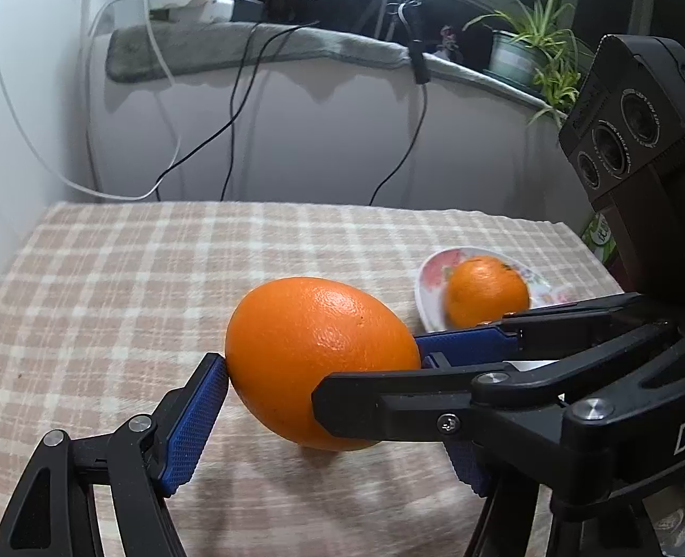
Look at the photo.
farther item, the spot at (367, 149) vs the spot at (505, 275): spot at (367, 149)
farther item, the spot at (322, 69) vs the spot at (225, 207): spot at (322, 69)
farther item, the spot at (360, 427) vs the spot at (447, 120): spot at (447, 120)
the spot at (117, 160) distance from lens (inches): 15
